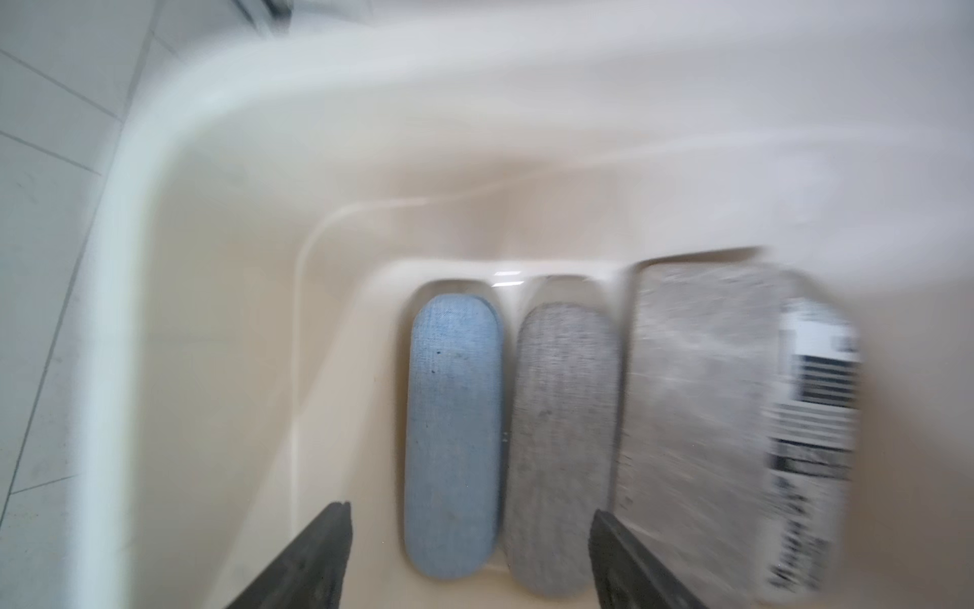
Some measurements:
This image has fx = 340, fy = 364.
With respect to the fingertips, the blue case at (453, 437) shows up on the left side of the frame.
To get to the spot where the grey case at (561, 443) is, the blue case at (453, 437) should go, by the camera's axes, 0.062 m to the right, 0.001 m down and 0.007 m back.
